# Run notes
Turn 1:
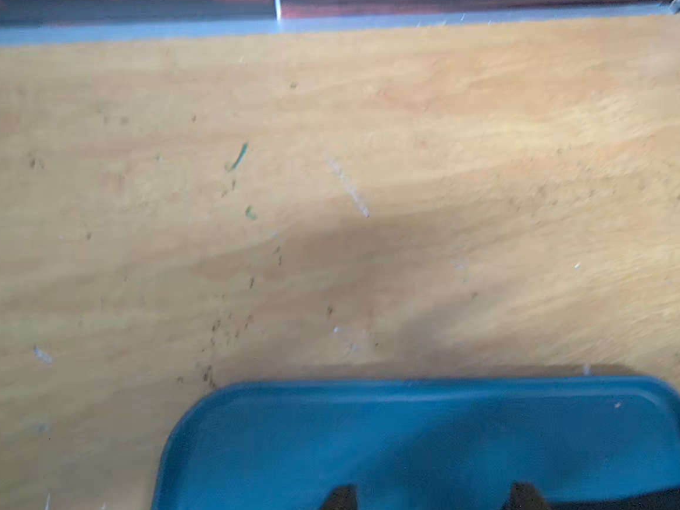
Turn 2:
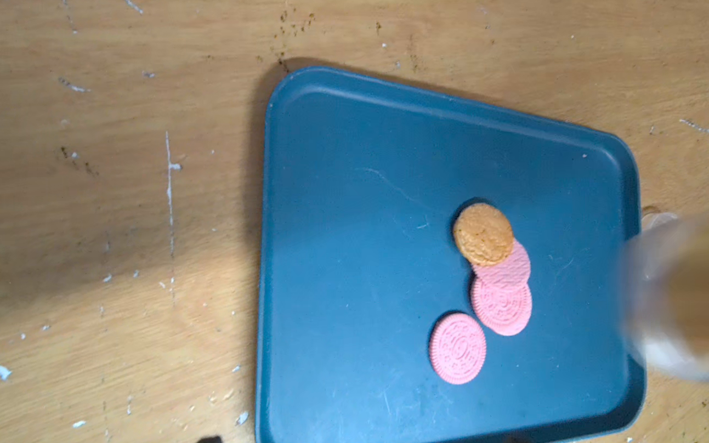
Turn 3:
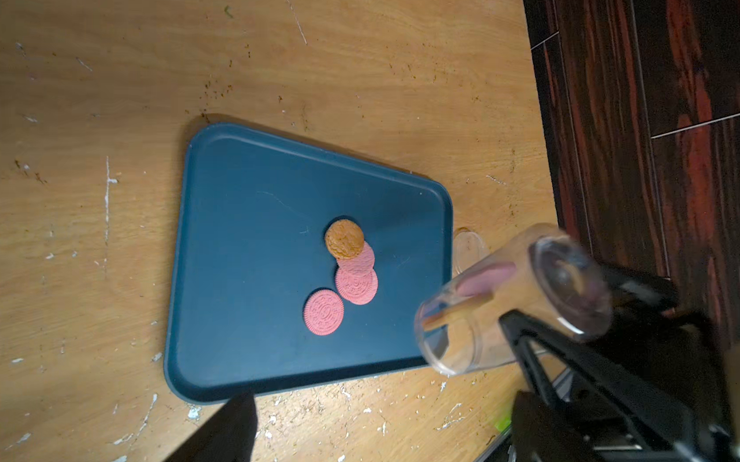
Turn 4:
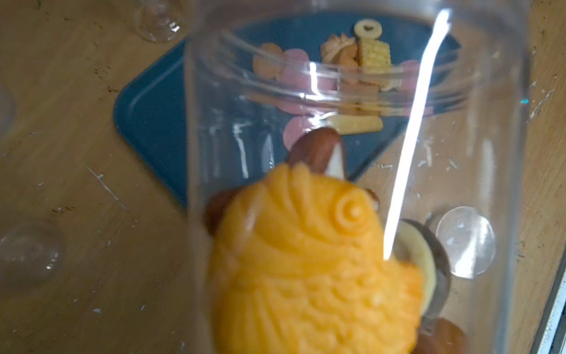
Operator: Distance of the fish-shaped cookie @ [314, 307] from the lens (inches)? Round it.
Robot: 2 inches.
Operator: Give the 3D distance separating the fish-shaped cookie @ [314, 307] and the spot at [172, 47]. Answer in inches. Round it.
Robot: Close to 13 inches.
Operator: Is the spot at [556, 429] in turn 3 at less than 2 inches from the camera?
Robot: No
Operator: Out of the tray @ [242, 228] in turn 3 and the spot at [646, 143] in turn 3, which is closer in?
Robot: The nearer one is the tray @ [242, 228] in turn 3.
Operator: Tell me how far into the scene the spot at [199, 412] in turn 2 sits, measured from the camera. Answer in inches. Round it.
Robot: About 7 inches.
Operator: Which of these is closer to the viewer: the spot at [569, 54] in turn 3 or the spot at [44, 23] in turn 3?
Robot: The spot at [44, 23] in turn 3, it seems.
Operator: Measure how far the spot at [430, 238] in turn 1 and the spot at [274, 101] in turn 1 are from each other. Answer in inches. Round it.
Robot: 6 inches
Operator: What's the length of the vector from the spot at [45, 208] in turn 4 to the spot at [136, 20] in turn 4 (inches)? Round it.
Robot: Best guess: 8 inches.
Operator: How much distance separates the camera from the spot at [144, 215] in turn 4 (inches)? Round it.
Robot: Estimated at 12 inches.
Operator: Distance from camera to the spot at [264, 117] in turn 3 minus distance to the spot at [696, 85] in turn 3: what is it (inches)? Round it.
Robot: Looks like -5 inches.
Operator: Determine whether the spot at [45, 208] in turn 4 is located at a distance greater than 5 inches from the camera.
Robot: Yes
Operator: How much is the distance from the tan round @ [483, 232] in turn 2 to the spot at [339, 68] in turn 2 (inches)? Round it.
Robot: ~5 inches
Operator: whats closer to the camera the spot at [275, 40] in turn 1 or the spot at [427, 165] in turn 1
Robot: The spot at [427, 165] in turn 1 is nearer the lens.
